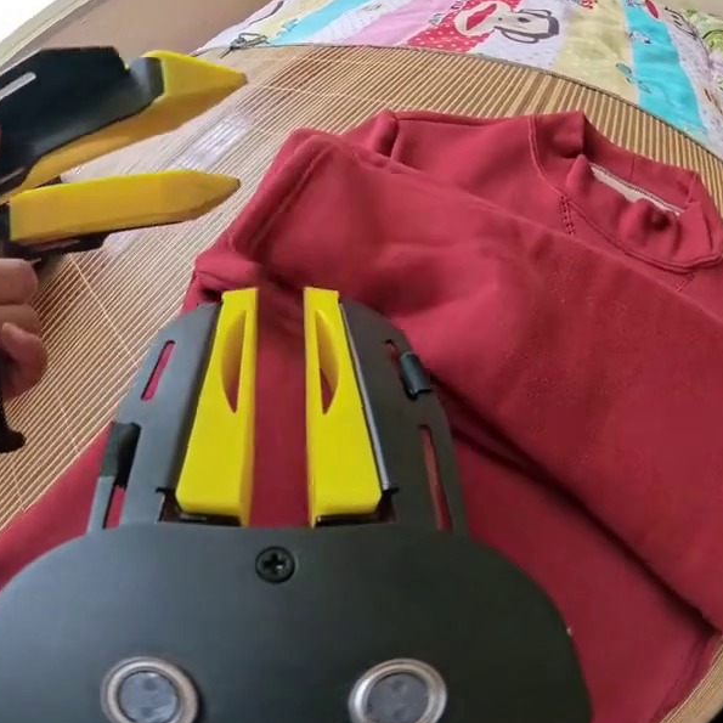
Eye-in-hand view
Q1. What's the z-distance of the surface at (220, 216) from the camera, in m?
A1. 0.236 m.

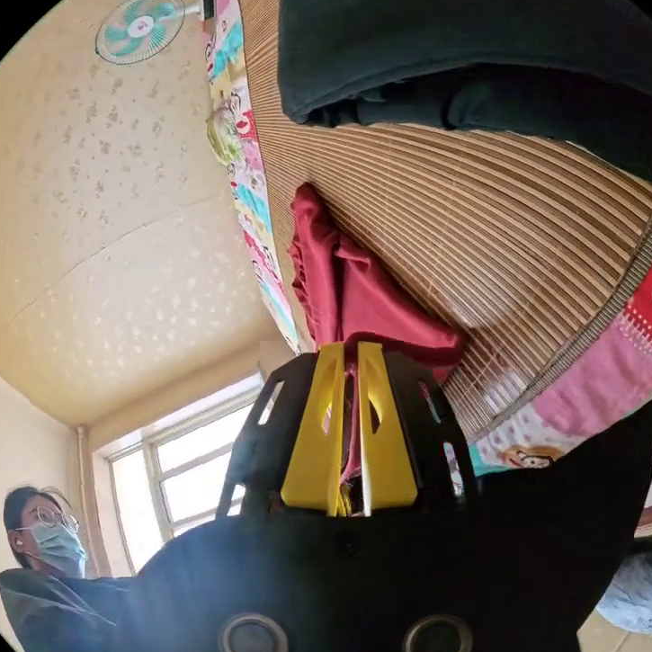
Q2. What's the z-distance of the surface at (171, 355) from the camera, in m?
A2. 1.680 m.

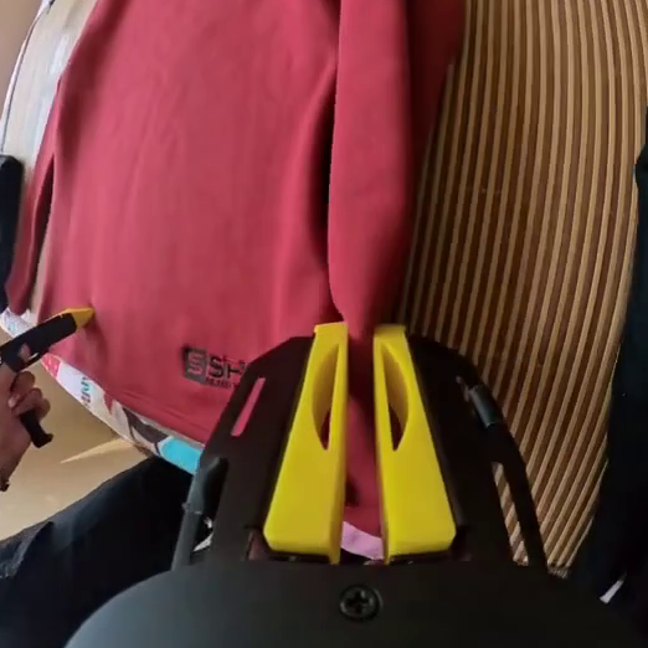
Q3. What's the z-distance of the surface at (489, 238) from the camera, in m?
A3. 0.152 m.

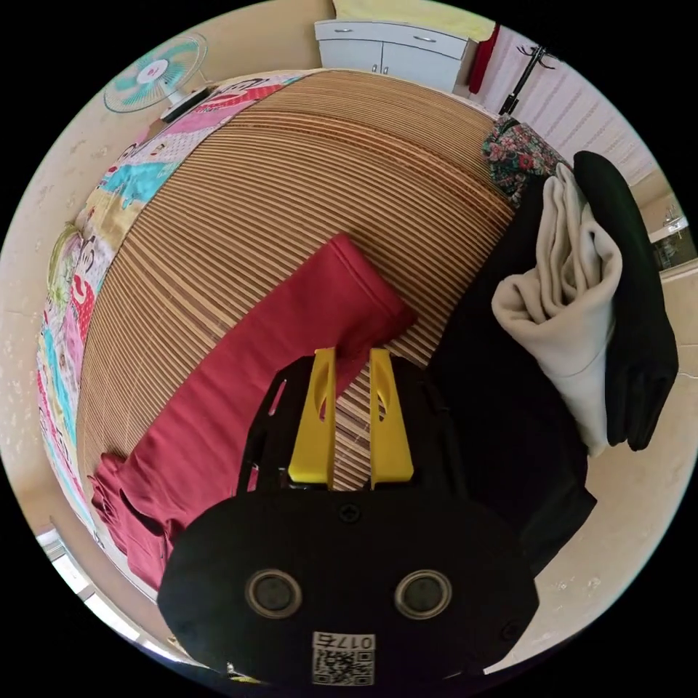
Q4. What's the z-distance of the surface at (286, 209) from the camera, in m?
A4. 0.154 m.

